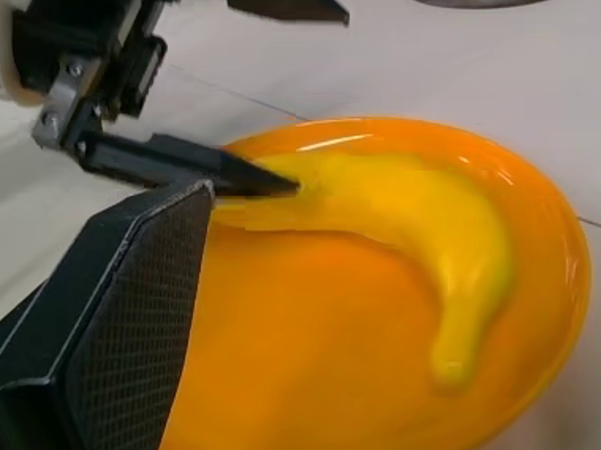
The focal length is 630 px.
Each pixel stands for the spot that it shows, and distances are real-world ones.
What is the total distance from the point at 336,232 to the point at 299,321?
2.04 inches

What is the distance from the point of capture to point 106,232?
0.077 metres

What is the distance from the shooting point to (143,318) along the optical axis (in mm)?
76

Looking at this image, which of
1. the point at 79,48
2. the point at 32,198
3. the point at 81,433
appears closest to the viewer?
the point at 81,433

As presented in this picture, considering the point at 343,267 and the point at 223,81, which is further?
the point at 223,81

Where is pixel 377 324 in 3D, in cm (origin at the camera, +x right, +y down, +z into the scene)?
(2.9, 3.7, 24.1)

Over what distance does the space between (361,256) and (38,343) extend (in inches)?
8.43

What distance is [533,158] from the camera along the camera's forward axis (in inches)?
12.50

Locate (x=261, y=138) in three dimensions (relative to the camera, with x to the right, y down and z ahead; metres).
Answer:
(-0.019, -0.044, 0.316)

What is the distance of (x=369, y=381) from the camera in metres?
0.221

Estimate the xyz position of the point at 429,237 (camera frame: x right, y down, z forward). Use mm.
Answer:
(49, 5, 240)

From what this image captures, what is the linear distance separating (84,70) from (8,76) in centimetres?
2.8

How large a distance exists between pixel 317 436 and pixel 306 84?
273 millimetres

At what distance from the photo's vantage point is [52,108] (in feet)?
0.695

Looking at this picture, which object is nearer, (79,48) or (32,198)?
(79,48)

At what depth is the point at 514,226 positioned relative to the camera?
0.848 ft

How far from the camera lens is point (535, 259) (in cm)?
24.3

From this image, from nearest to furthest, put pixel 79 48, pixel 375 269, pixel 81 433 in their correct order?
pixel 81 433 → pixel 79 48 → pixel 375 269

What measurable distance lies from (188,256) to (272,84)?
35.4 cm

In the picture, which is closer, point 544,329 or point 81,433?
point 81,433

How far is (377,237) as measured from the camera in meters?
0.263

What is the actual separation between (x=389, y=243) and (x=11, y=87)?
15.5 centimetres

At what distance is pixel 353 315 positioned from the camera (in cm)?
24.7
